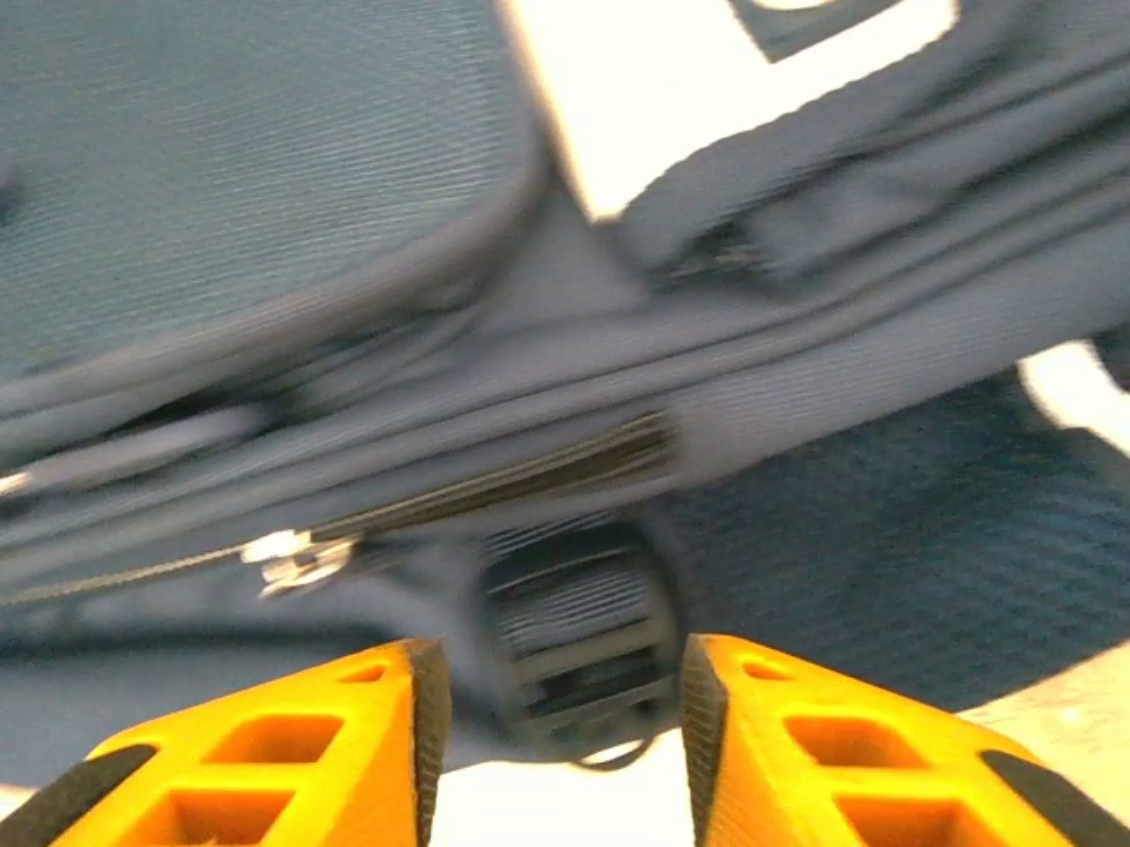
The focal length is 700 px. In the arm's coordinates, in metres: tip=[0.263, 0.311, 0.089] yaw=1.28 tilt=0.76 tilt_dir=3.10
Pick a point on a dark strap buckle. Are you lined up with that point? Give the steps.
Dark strap buckle: pixel (578, 641)
Going straight down, the gripper lands at: (599, 657)
Error right in the picture ≈ -0.004 m
Error up in the picture ≈ 0.003 m
Picture right, in the arm's axes = (cos(yaw), sin(yaw)) = (cos(1.28), sin(1.28)) = (0.287, 0.958)
Picture up, in the arm's axes = (-sin(yaw), cos(yaw)) = (-0.958, 0.287)
Move = error right × picture right + error up × picture up = -0.004 × (0.287, 0.958) + 0.003 × (-0.958, 0.287) = (-0.004, -0.003) m
Target = tip + move = (0.263, 0.311) + (-0.004, -0.003) = (0.259, 0.308) m
Length of the move = √((-0.004)² + (-0.003)²) = 0.005 m
Lined up (within 0.02 m)? 0.005 < 0.02, so yes
